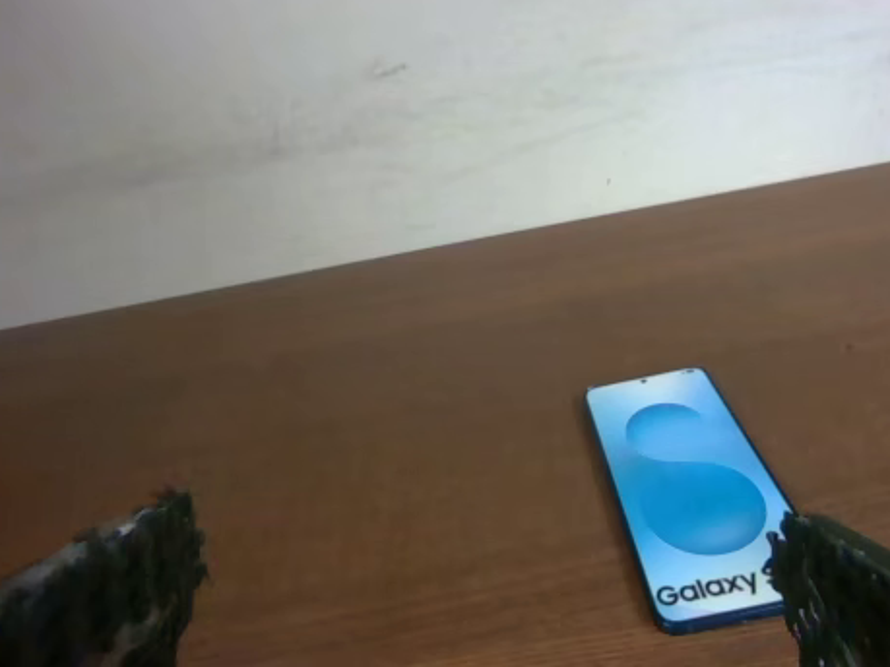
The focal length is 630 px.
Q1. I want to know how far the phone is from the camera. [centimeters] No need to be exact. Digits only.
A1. 30

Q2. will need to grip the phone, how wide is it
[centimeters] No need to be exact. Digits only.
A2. 7

